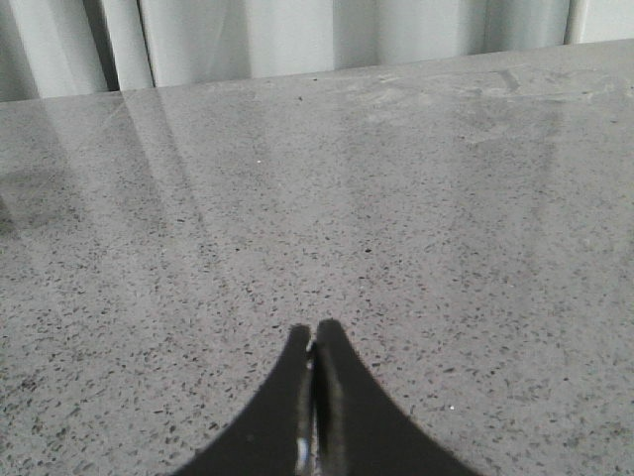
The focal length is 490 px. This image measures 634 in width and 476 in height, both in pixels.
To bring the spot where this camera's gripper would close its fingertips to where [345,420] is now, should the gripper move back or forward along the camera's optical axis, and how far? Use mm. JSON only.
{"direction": "back", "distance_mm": 43}

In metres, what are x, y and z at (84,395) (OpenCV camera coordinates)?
(-0.091, 0.067, 0.196)

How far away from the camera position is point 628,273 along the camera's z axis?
0.232m

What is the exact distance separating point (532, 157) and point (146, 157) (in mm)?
307

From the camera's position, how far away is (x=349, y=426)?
7.2 cm

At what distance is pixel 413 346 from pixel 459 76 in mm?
424

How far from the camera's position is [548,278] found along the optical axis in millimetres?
234

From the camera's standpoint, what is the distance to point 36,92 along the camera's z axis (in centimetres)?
63.8

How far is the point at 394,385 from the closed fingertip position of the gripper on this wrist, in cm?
8.1

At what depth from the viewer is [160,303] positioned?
0.242 metres

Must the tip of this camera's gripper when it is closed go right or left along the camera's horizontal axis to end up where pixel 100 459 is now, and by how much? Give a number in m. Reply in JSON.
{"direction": "left", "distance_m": 0.077}

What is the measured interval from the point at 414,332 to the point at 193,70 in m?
0.513

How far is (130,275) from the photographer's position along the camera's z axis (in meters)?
0.267

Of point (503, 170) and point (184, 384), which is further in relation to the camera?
point (503, 170)

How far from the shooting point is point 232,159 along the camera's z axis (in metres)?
0.399

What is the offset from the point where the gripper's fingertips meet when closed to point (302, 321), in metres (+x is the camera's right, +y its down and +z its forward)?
(-0.008, 0.011, 0.106)

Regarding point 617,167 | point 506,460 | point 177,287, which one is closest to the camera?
point 506,460

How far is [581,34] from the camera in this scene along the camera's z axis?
0.619m

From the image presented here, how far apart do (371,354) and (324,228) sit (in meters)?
0.105

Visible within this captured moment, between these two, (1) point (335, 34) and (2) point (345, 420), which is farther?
(1) point (335, 34)

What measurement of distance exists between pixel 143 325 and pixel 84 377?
33mm

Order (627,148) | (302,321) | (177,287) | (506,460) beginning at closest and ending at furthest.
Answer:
(506,460)
(302,321)
(177,287)
(627,148)

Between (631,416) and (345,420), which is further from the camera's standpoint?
(631,416)

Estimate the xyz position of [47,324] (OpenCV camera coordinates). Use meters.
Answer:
(-0.128, 0.047, 0.237)

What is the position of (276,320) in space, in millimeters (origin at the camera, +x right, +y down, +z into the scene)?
(-17, 43, 224)

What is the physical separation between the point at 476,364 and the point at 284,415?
137mm

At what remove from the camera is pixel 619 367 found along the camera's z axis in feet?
0.608
